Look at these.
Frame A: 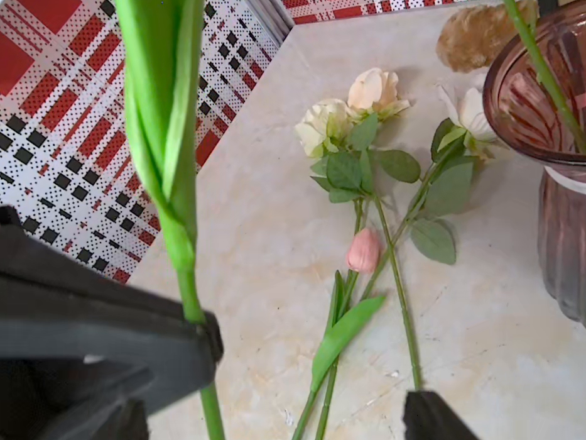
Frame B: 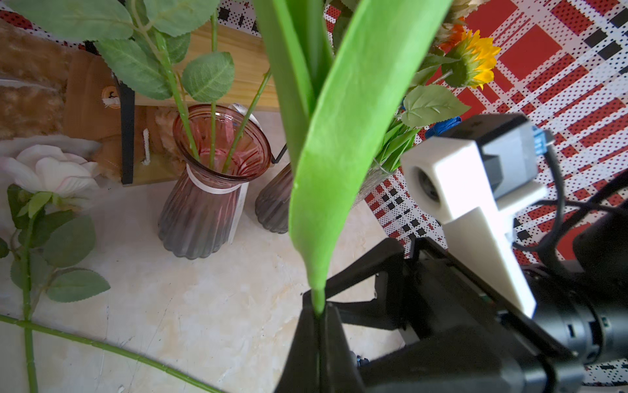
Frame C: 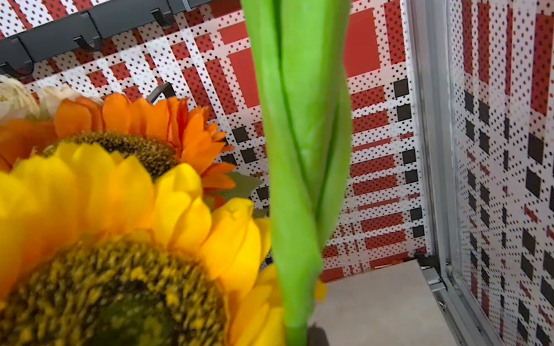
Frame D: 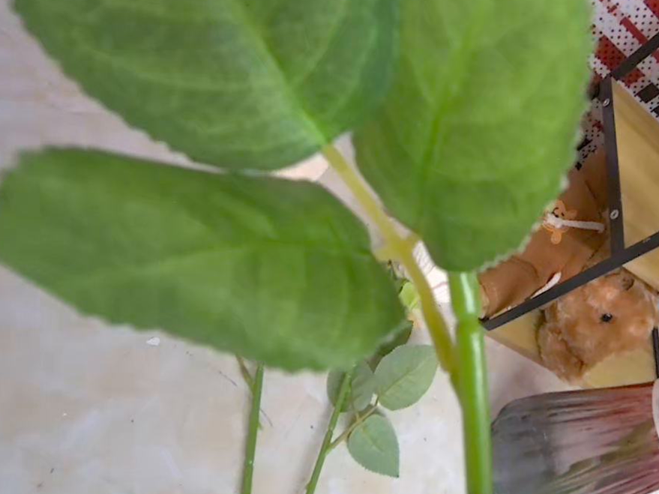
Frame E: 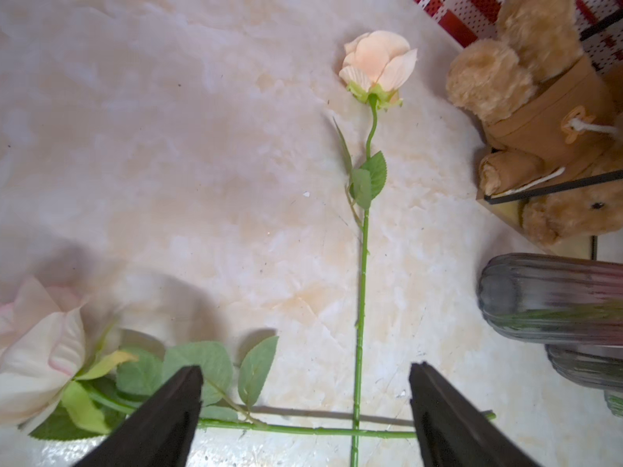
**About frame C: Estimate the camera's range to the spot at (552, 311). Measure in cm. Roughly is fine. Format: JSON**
{"answer_cm": 32}

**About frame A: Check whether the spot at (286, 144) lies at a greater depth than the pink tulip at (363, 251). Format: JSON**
{"answer": true}

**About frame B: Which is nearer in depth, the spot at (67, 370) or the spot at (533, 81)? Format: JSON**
{"answer": "spot at (67, 370)"}

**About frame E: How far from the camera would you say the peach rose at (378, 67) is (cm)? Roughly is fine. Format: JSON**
{"answer_cm": 27}

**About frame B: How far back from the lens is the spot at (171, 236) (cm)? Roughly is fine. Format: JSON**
{"answer_cm": 32}

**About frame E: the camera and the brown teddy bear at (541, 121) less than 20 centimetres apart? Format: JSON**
{"answer": false}

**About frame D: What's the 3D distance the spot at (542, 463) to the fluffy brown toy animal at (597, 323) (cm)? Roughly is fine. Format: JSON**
{"answer_cm": 14}

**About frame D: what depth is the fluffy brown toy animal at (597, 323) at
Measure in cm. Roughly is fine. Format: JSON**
{"answer_cm": 42}

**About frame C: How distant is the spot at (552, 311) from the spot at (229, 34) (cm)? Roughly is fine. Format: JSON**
{"answer_cm": 44}

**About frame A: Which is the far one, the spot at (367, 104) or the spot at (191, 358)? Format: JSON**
{"answer": "spot at (367, 104)"}

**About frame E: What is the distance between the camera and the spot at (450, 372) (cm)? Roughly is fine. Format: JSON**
{"answer_cm": 32}

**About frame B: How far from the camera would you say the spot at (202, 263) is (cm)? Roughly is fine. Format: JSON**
{"answer_cm": 36}

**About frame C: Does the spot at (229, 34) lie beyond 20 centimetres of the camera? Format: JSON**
{"answer": true}

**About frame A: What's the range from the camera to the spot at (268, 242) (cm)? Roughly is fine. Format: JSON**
{"answer_cm": 58}

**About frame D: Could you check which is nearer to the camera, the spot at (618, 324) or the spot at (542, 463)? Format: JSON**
{"answer": "spot at (542, 463)"}

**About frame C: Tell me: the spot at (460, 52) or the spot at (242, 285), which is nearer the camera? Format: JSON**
{"answer": "spot at (242, 285)"}

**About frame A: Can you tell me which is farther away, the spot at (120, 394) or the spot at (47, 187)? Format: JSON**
{"answer": "spot at (47, 187)"}

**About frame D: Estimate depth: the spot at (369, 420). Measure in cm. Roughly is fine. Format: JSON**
{"answer_cm": 38}

